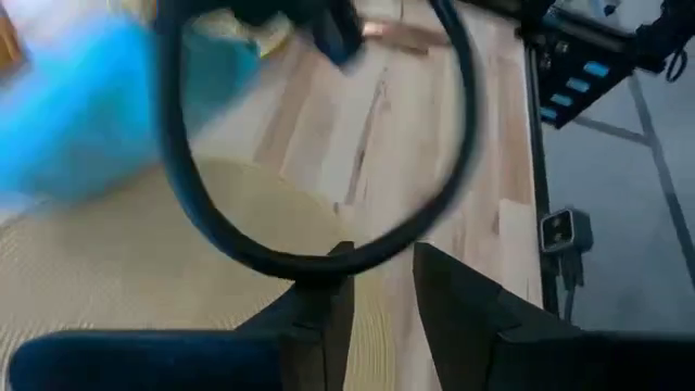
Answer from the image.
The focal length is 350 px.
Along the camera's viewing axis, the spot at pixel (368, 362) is 315 mm out.
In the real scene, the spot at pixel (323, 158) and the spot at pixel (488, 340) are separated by 350 mm, point to point.
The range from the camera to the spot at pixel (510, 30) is 605 mm.
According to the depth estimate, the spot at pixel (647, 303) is 1342 mm from the camera.
